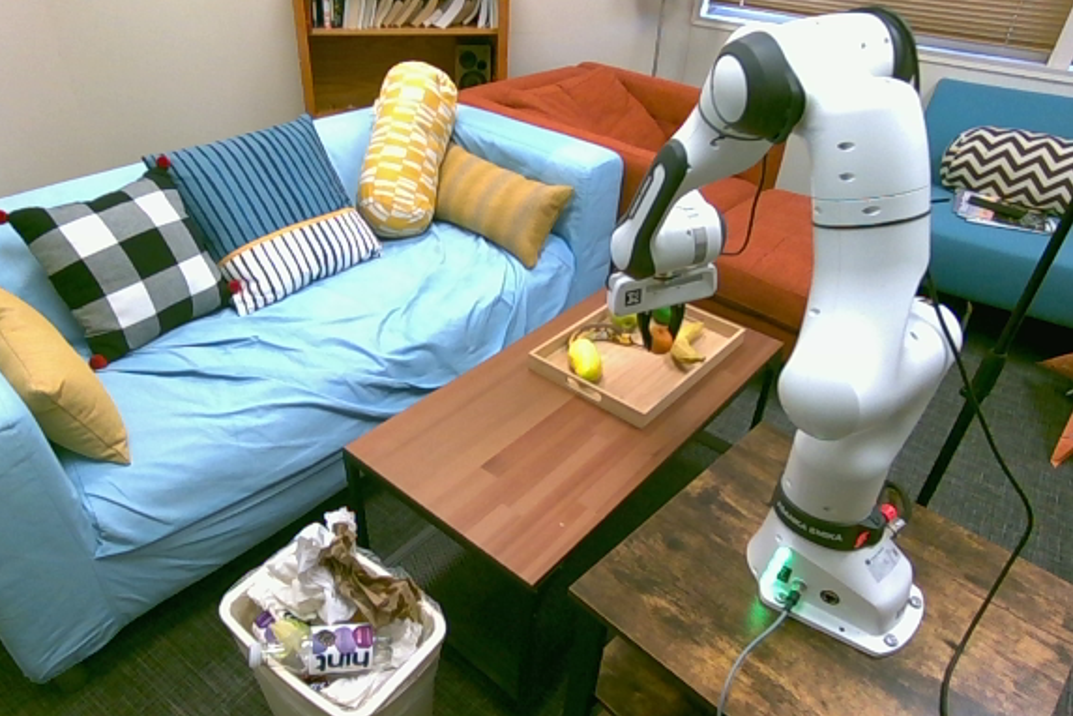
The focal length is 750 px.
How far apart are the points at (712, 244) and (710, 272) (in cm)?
18.0
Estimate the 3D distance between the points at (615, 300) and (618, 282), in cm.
3.5
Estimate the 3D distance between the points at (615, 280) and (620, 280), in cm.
1.1
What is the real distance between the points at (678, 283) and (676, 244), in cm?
20.4
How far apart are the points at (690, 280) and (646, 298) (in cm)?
8.4
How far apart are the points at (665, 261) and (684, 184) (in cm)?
15.5
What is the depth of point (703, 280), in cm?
132.2
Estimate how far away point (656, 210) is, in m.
1.046
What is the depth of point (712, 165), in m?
0.971
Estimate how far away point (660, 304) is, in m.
1.328
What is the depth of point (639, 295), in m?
1.306
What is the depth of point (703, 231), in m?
1.130
